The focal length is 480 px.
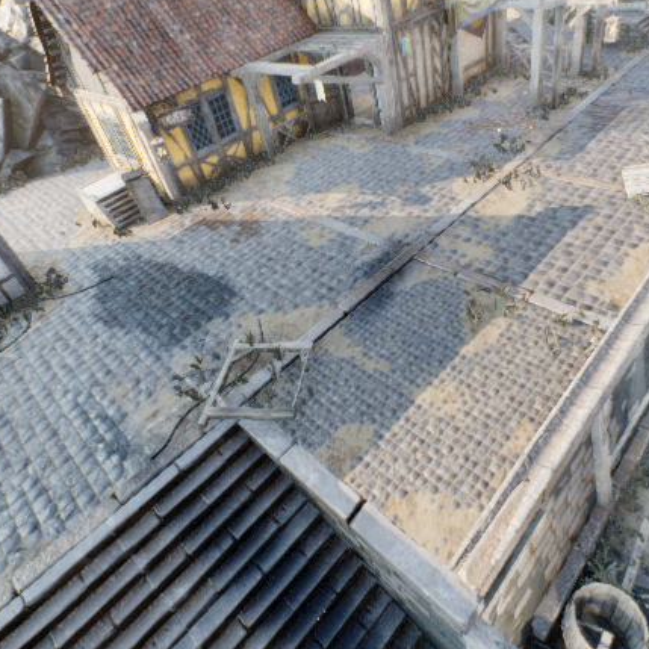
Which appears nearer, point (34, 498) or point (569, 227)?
point (34, 498)

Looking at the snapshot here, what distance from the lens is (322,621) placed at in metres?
7.35

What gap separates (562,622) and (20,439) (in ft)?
29.7

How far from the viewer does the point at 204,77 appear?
12471 mm

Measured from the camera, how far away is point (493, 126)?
44.4 feet

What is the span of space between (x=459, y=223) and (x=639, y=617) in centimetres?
727

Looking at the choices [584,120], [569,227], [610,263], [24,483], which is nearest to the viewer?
[24,483]

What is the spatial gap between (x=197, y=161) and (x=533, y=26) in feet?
33.3

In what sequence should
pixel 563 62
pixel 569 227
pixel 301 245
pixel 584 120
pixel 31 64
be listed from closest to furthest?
pixel 569 227
pixel 301 245
pixel 584 120
pixel 563 62
pixel 31 64

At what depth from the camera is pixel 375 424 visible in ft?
23.9

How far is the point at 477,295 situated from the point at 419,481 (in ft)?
12.2

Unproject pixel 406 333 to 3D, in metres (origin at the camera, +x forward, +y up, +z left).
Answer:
(8.44, -0.12, -1.44)

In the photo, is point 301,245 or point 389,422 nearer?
point 389,422

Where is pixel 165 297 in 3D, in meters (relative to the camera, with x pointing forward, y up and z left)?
(10.77, 0.65, 3.47)

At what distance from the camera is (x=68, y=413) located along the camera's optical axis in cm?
882

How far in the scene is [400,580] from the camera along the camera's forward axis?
6.43 meters

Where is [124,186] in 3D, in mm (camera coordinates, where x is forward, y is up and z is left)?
(13960, 4052, 5782)

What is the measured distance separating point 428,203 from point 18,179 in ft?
52.0

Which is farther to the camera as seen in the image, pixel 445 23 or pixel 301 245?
pixel 445 23

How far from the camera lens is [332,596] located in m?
7.37

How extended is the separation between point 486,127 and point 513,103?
188cm

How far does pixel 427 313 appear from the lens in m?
8.67

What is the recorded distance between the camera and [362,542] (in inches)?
265
